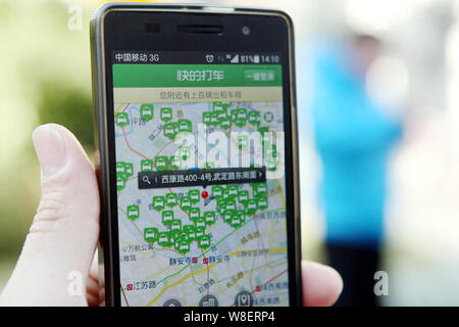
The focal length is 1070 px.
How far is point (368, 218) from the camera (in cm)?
485.9
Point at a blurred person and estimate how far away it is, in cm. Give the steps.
Location: (351, 164)
Edge pixels: (347, 45), (359, 305)
Apparent size = sqrt((359 - 347)^2 + (305 - 45)^2) = 260 px
Real size ≈ 115.0 cm
Distance = focal length * real size / apparent size = 1070 * 115.0 / 260 = 473.3 cm
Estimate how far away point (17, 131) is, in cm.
647.1
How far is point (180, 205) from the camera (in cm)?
302.2
